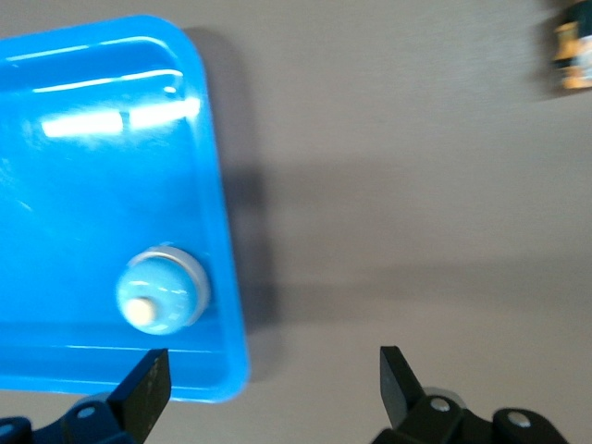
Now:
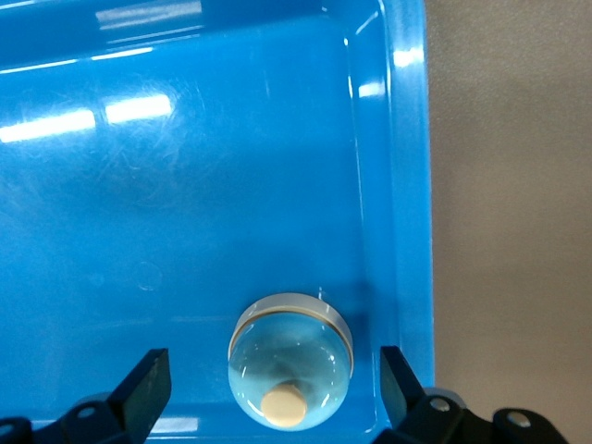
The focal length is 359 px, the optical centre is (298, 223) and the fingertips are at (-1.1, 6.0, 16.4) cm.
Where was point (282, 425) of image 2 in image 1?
[137, 323]
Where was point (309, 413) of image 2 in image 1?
[157, 319]
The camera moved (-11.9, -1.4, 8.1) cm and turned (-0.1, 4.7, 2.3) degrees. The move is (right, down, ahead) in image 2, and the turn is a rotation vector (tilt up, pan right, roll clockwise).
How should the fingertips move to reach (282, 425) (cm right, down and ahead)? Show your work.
In image 1: (137, 323)
Lens distortion: small
With the camera's turn undone = (137, 323) rotated by (0.1, -4.7, -2.3) degrees = (105, 334)
Shift in x = 105 - 282 = -177 px
Pixels from centre = 105 - 298 = -193 px
Depth = (focal length * move right - pixels from centre * move ahead) / shift = (359 * (-11.9) - (-193) * 8.1) / (-177) = (-4272.1 - (-1563.3)) / (-177) = -2708.8 / (-177) = 15.3 cm
Right of the camera = (x - centre x) * depth / focal length = (282 - 298) * 15.3 / 359 = -0.7 cm
Down from the camera = (y - centre y) * depth / focal length = (425 - 223) * 15.3 / 359 = 8.6 cm
From the fingertips = (right, down, depth) - fingertips = (-0.7, 8.6, 15.3) - (-1.1, 6.0, 16.4) = (0.4, 2.6, -1.1) cm
Between the fingers? no
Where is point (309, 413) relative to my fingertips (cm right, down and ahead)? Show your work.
In image 1: (157, 319)
Lens distortion: small
With the camera's turn undone = (157, 319) rotated by (0.1, -4.7, -2.3) degrees = (126, 328)
Shift in x = 126 - 309 = -183 px
Pixels from centre = 126 - 298 = -172 px
Depth = (focal length * move right - pixels from centre * move ahead) / shift = (359 * (-11.9) - (-172) * 8.1) / (-183) = (-4272.1 - (-1393.2)) / (-183) = -2878.9 / (-183) = 15.7 cm
Right of the camera = (x - centre x) * depth / focal length = (309 - 298) * 15.7 / 359 = 0.5 cm
Down from the camera = (y - centre y) * depth / focal length = (413 - 223) * 15.7 / 359 = 8.3 cm
From the fingertips = (right, down, depth) - fingertips = (0.5, 8.3, 15.7) - (-1.1, 6.0, 16.4) = (1.6, 2.3, -0.7) cm
Between the fingers? no
